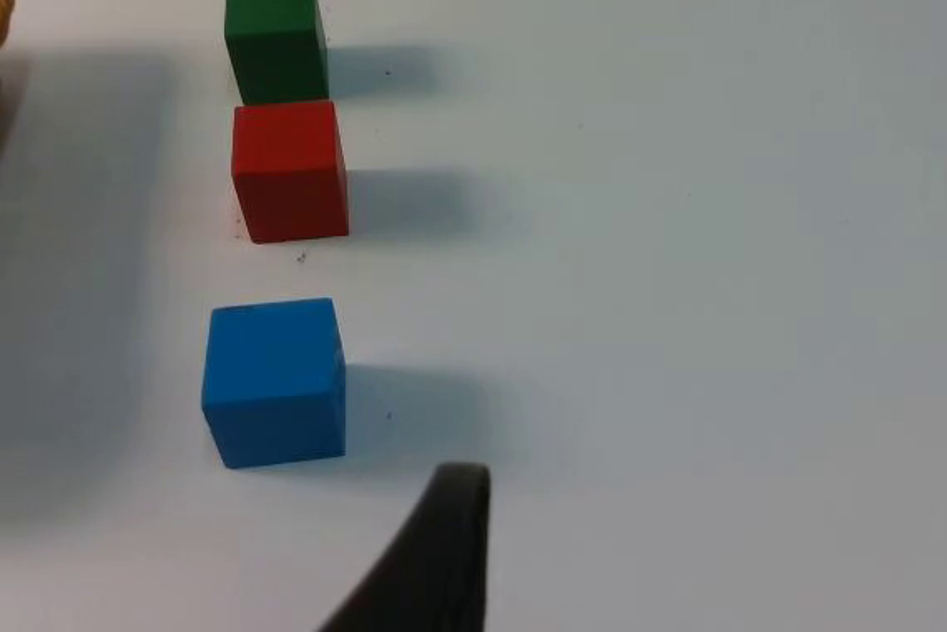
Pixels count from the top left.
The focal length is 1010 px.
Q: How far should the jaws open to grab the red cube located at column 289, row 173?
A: ~5.2 centimeters
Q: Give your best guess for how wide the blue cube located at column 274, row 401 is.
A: ~5.4 centimeters
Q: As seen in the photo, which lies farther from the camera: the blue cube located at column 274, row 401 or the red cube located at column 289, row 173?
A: The red cube
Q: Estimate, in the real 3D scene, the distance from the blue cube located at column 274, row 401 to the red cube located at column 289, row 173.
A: ~13.1 centimeters
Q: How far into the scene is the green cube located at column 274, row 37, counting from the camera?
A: ~55.1 centimeters
